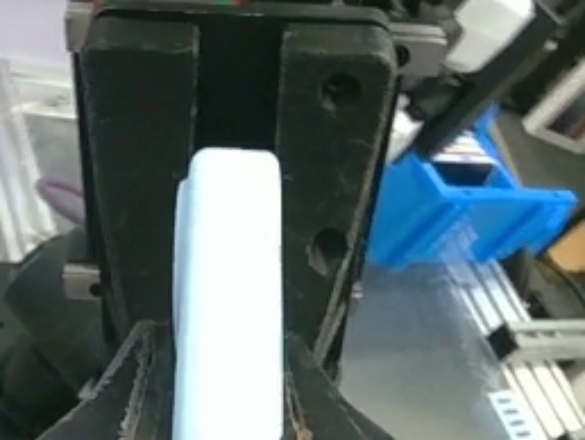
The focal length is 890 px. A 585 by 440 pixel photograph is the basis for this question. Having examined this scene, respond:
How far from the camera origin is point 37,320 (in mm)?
440

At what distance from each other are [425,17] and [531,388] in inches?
24.04

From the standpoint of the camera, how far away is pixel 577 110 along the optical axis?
3.416 metres

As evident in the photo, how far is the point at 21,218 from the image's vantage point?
63.1 centimetres

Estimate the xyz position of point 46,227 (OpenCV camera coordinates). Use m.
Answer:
(-0.179, 0.006, 0.640)

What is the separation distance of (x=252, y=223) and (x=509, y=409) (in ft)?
2.441

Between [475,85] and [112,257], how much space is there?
1.329ft

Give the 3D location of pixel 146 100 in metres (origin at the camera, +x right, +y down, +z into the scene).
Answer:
(-0.028, -0.023, 0.169)

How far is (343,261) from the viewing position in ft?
0.595

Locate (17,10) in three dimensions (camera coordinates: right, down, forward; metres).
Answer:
(-0.220, -0.167, 0.698)

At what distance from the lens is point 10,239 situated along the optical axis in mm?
615

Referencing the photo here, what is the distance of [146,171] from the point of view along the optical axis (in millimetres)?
173

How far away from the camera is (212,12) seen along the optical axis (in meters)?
0.173

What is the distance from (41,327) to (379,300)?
0.415 metres

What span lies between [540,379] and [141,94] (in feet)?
2.503

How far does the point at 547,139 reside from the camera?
3.472m

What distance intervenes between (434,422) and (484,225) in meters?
0.203

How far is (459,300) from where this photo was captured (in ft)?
2.861
